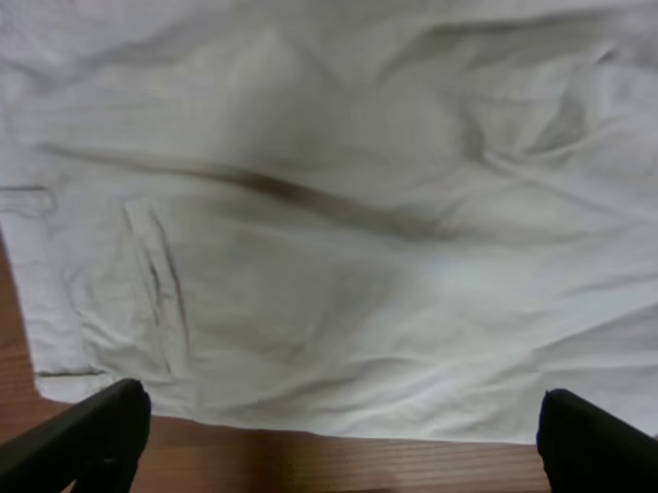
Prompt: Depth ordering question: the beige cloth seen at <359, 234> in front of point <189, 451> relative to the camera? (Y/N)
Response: Y

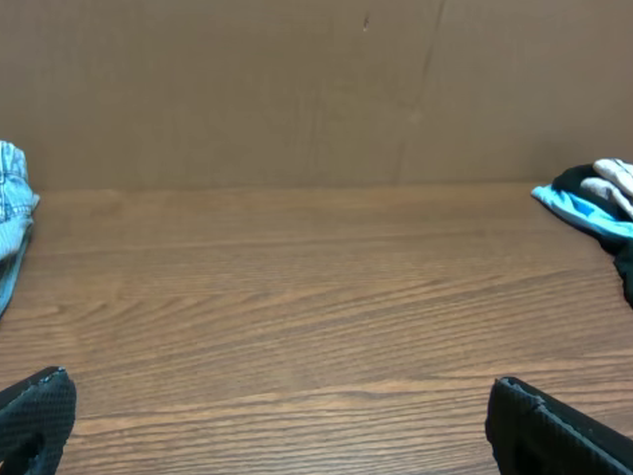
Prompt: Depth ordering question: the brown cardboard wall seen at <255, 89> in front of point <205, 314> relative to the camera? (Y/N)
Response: N

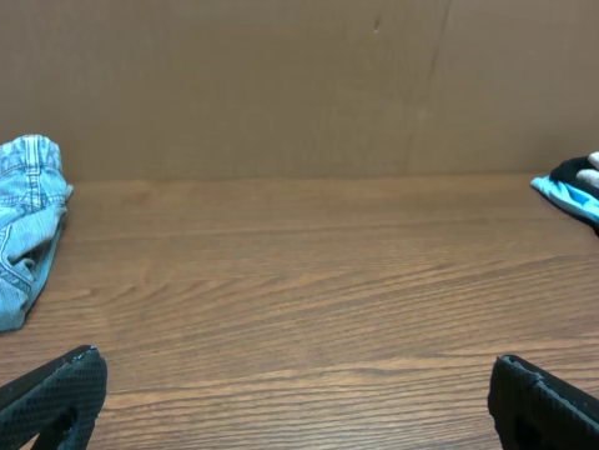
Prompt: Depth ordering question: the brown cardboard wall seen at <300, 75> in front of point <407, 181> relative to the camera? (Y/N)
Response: Y

